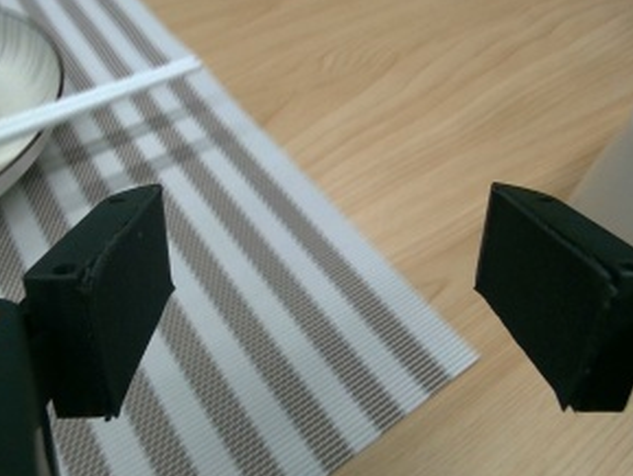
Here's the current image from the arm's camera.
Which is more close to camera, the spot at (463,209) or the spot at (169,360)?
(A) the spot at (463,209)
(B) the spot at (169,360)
(B)
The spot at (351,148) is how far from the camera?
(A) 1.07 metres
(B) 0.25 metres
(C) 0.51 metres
(B)
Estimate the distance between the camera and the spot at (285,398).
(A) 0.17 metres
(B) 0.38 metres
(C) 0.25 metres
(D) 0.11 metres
(A)
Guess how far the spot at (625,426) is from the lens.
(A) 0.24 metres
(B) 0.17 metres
(B)
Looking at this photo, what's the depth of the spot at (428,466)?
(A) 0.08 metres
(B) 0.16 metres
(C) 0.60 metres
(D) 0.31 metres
(B)
